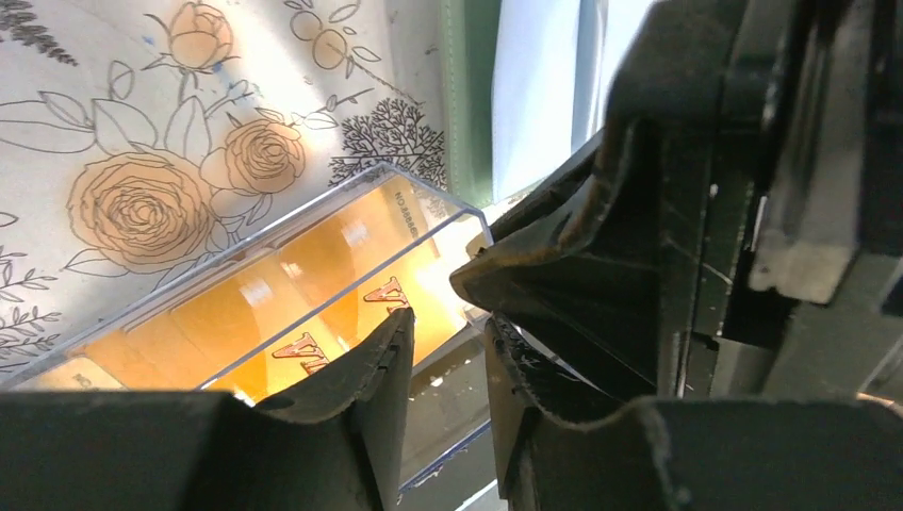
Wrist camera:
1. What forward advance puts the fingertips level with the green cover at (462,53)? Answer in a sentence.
In the pointing direction, the distance still to close between the jaws and the green cover at (462,53) is 0.08 m.
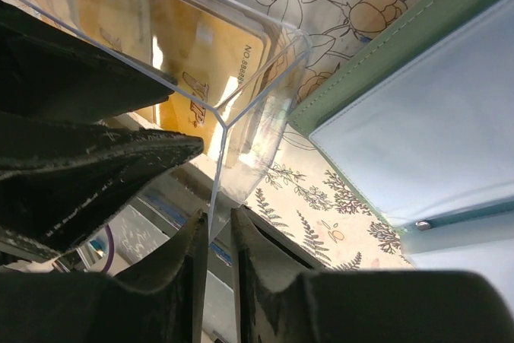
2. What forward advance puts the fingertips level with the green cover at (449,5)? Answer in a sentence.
In the pointing direction, the distance still to close between the jaws and the green cover at (449,5) is 0.02 m.
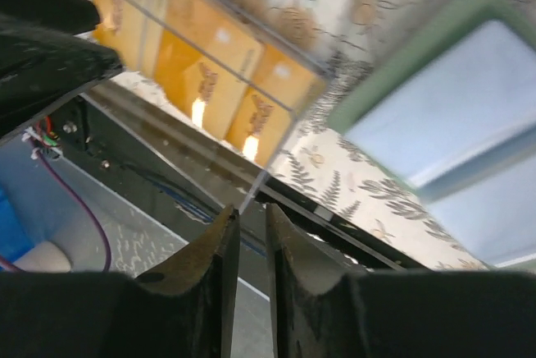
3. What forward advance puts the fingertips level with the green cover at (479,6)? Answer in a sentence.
In the pointing direction, the distance still to close between the jaws and the green cover at (479,6) is 0.07 m.
